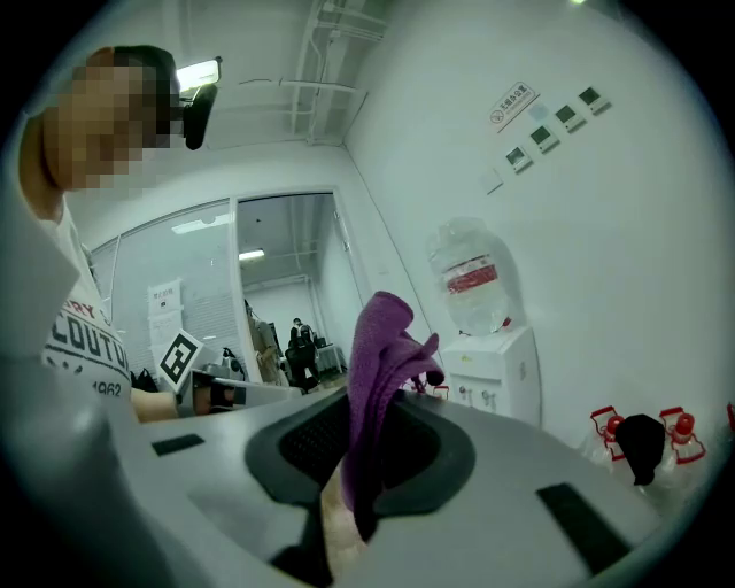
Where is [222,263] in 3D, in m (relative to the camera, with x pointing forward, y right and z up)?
(1.004, -1.028, 0.228)

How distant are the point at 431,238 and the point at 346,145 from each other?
1.81m

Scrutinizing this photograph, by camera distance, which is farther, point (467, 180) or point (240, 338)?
point (240, 338)

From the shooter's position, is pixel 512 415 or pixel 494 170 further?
pixel 494 170

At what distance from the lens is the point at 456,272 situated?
0.59 meters

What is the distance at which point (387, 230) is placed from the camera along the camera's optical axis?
1.30 m

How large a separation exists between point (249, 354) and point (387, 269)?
3.835ft

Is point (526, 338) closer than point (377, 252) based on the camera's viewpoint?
Yes

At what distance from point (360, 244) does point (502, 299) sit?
1092mm

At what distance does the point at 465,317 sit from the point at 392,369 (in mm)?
622

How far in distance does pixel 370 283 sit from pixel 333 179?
42.39 inches

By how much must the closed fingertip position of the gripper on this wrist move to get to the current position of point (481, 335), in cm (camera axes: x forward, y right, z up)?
(48.6, 44.8, -10.2)

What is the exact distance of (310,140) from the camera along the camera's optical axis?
1.45 meters

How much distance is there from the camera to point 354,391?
3.50 inches

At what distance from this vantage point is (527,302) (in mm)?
546

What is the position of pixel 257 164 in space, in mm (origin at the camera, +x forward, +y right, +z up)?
(1255, -1050, 1252)

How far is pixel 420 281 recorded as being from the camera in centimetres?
109.7

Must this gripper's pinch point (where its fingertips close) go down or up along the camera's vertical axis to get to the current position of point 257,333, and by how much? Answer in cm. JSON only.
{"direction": "down", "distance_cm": 31.9}

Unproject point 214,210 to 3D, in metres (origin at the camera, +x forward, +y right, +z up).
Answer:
(1.052, -1.252, 0.694)

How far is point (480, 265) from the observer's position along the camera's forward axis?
1.791 ft

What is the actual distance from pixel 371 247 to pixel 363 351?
4.492 feet

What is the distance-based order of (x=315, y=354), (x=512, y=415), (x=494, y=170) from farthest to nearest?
(x=315, y=354) > (x=494, y=170) > (x=512, y=415)

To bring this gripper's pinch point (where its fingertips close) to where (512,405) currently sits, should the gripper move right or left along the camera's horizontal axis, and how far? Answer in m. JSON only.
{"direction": "right", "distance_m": 0.490}

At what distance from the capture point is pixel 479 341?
568mm

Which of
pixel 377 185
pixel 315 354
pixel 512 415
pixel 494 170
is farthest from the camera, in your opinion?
pixel 315 354

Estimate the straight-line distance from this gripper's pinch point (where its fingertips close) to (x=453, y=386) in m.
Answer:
0.76

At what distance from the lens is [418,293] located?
1.13m
